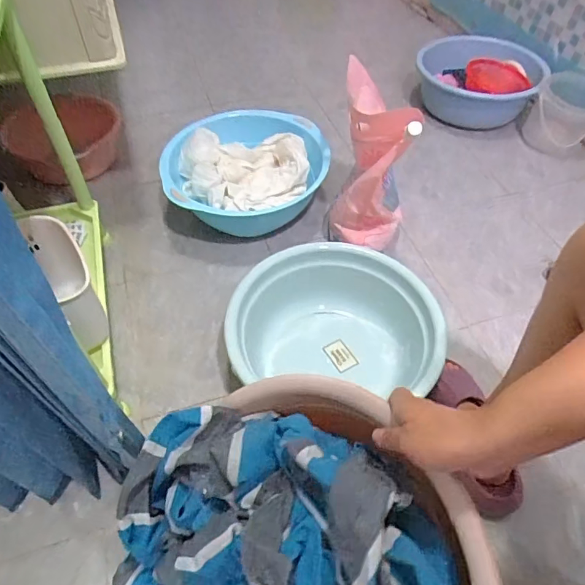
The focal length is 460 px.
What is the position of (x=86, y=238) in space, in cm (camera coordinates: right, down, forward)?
(-41.5, -10.9, 92.0)

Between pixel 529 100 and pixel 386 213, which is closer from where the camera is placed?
pixel 386 213

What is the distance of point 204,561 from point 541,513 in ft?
1.64

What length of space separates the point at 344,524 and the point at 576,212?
3.317 feet

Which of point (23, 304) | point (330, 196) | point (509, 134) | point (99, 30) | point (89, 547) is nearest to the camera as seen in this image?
point (23, 304)

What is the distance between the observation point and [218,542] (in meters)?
0.44

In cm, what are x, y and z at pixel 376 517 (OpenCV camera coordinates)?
(6.8, 18.2, 36.7)

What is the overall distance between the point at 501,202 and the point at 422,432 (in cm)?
91.3

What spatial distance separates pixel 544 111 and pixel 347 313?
2.514ft

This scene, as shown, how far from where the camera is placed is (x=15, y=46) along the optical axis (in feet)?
2.23

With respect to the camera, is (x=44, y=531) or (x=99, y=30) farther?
(x=99, y=30)

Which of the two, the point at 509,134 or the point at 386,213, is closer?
the point at 386,213

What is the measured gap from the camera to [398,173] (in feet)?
3.81

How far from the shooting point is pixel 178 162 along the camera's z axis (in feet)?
3.22

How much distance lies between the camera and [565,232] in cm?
102.9

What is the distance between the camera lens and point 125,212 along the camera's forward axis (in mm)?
1052

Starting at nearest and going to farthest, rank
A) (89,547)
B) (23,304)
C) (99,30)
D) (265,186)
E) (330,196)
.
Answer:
(23,304)
(89,547)
(99,30)
(265,186)
(330,196)

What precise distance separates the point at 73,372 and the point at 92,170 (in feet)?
2.58

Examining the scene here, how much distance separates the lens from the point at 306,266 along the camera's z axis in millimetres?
826

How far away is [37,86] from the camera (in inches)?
28.93

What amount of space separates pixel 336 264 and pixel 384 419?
0.42m

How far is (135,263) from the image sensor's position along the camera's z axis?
926 millimetres

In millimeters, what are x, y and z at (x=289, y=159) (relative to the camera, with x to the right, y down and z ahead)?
(-7, -293, 1001)
